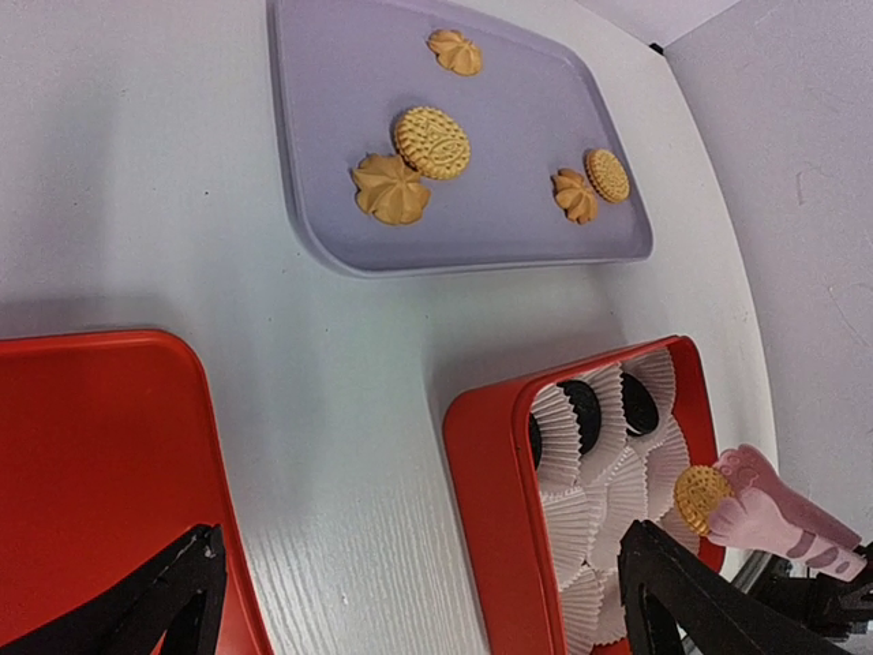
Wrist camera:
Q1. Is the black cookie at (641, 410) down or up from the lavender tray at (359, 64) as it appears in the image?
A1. down

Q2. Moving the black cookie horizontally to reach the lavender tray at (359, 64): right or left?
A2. left

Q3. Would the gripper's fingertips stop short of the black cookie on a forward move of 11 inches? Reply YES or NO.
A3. NO

